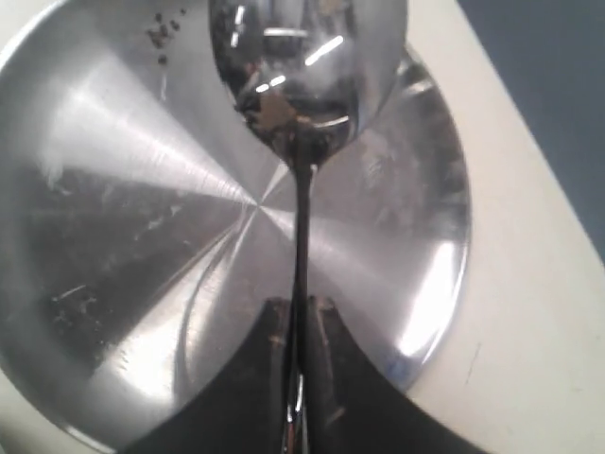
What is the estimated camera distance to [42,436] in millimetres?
200

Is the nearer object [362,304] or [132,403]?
[132,403]

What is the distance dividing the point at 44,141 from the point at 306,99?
163 mm

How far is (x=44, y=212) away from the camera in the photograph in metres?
0.209

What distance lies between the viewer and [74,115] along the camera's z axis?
0.216 m

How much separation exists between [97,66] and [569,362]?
0.345 meters

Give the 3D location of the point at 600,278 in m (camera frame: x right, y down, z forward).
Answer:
(0.216, 0.051, 0.339)

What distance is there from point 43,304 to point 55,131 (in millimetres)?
76

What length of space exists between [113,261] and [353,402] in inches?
6.85

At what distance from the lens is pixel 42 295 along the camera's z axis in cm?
20.4

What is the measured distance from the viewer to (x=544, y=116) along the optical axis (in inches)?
12.26

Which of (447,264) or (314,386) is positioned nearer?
(314,386)

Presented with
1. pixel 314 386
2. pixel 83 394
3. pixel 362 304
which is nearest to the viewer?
pixel 314 386

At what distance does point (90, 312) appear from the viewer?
21.2 cm

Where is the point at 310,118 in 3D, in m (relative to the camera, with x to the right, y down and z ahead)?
(0.002, -0.019, 0.098)

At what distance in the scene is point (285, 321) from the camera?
10.1 centimetres

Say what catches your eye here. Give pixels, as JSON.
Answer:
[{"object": "spoon", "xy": [302, 85]}]

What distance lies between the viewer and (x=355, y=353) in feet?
0.292
